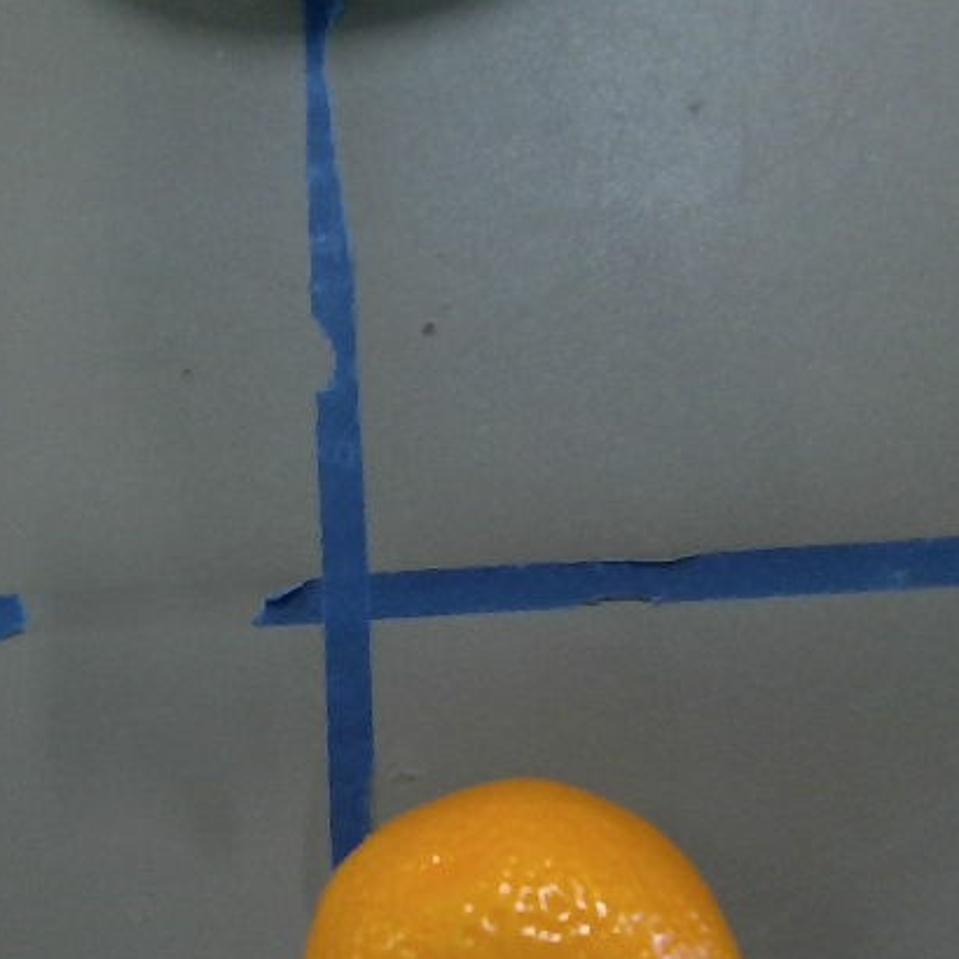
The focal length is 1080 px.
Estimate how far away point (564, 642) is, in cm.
22.2
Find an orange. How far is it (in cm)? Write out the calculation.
Location: (515, 941)
Edges: (309, 939), (733, 939)
Size in the image = 733 - 309 = 424 px
Real size ≈ 6.9 cm
Depth = focal length × real size / size in the image = 1080 × 6.9 / 424 = 17.6 cm
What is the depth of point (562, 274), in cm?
23.1
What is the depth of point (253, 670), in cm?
23.0
